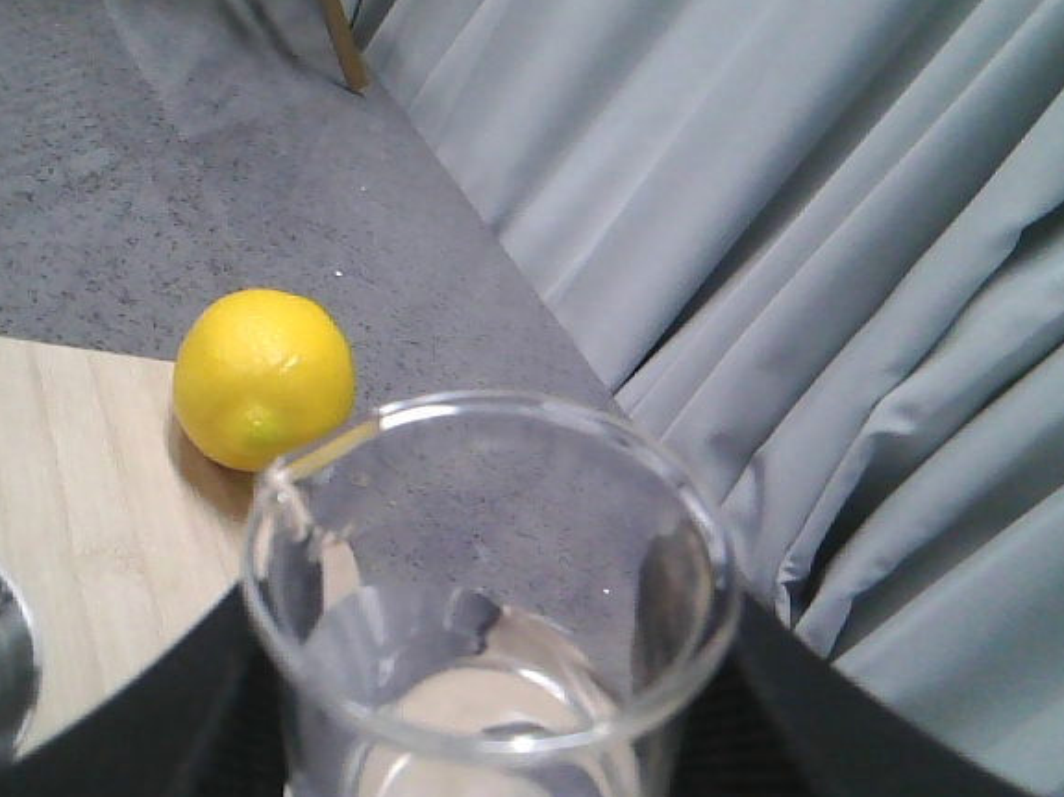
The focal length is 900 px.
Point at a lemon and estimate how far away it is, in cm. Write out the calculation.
Location: (265, 380)
Endpoints: (176, 417), (340, 330)
Size in the image = √((340 - 176)² + (417 - 330)²) = 186 px
Actual size ≈ 6.5 cm
Distance = focal length × actual size / size in the image = 900 × 6.5 / 186 = 31.5 cm
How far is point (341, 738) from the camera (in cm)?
8.1
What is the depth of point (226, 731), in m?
0.079
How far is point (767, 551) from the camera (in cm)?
57.1
